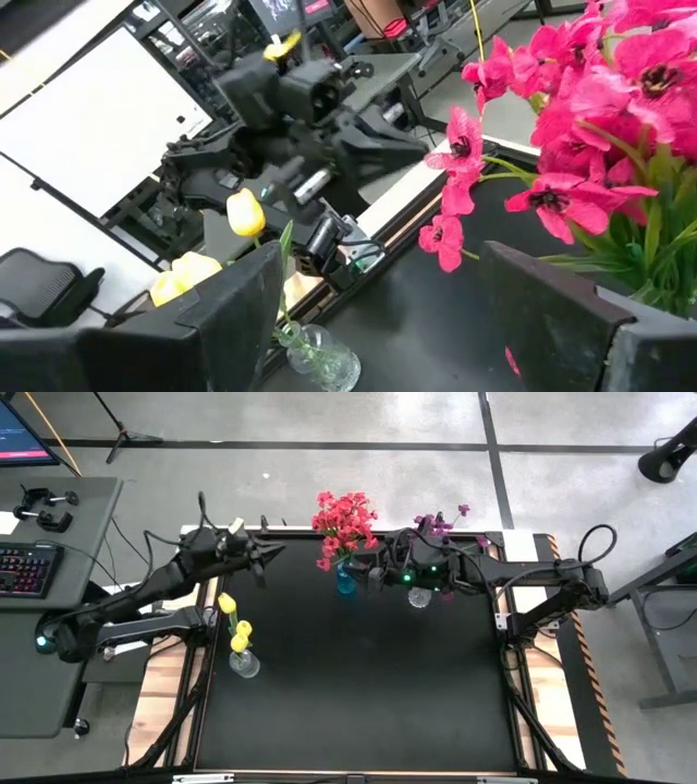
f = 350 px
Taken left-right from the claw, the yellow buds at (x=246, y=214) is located one hundred twenty-one millimetres left.
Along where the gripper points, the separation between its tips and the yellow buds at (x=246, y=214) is two hundred thirty-three millimetres.
